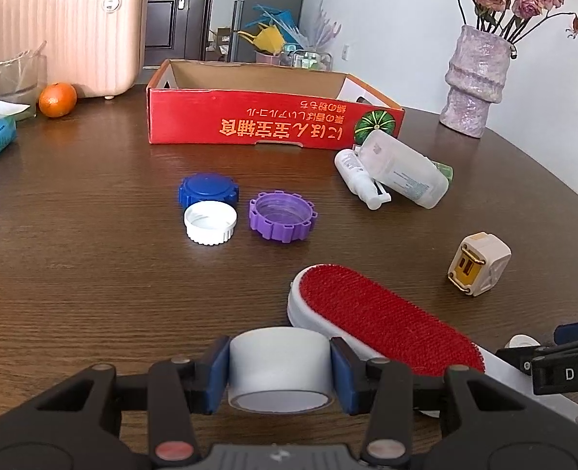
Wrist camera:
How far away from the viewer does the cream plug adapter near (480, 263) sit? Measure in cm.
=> 25.2 cm
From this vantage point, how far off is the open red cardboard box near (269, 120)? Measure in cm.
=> 42.4 cm
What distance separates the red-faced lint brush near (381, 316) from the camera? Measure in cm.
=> 20.0 cm
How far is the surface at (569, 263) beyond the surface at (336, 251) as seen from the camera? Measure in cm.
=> 5.8 cm
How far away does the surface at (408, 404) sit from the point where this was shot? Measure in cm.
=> 7.4 cm
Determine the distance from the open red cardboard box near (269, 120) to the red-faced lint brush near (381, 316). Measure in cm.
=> 30.1 cm
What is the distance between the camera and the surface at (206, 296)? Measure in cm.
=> 23.1 cm
